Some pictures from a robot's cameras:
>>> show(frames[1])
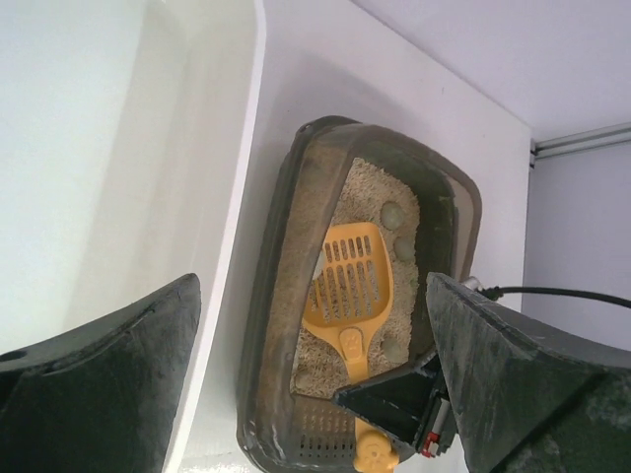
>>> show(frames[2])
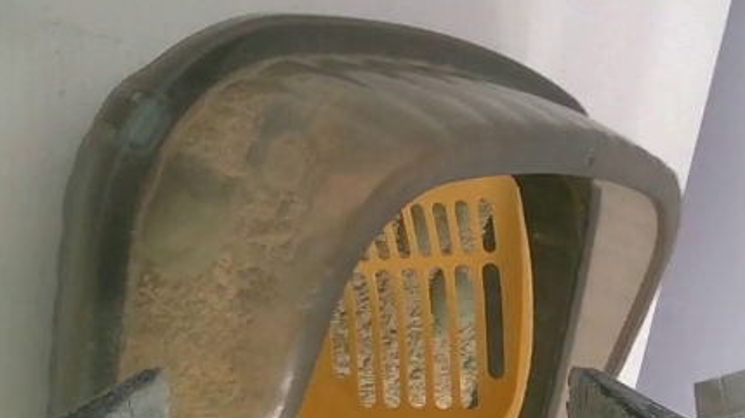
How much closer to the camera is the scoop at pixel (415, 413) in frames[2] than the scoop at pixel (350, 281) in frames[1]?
133 millimetres
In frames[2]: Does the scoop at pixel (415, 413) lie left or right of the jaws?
right
